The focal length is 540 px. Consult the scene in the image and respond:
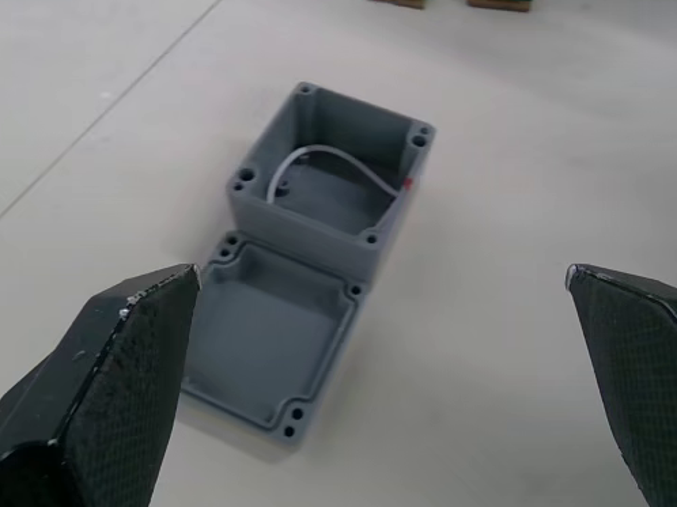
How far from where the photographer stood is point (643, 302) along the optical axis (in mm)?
78

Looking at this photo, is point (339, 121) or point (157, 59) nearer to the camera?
point (339, 121)

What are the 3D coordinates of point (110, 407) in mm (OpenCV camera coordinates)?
(-28, 19, 65)

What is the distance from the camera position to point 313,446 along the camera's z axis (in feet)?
0.695

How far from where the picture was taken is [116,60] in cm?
32.7

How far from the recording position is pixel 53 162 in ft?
0.931

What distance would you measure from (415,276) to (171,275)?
0.584 feet

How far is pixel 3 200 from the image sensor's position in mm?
270

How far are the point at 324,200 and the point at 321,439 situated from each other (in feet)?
0.376

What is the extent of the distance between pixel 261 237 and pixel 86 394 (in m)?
0.183

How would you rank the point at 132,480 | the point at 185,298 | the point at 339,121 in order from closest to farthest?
the point at 132,480, the point at 185,298, the point at 339,121

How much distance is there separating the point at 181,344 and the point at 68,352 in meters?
0.029

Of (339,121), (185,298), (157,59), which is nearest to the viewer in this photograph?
(185,298)

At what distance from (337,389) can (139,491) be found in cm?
15.7

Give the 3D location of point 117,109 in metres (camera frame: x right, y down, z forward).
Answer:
(-0.127, -0.083, 0.305)

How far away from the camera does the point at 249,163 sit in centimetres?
23.5

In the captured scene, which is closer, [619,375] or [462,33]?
[619,375]

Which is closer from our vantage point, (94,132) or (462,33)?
(94,132)

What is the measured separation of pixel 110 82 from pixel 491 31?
0.246 m

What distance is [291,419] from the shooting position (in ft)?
0.681

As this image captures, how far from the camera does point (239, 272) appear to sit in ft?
0.801

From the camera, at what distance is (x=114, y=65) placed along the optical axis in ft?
1.064

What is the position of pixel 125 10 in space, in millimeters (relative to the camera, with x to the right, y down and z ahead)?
(-142, -163, 352)
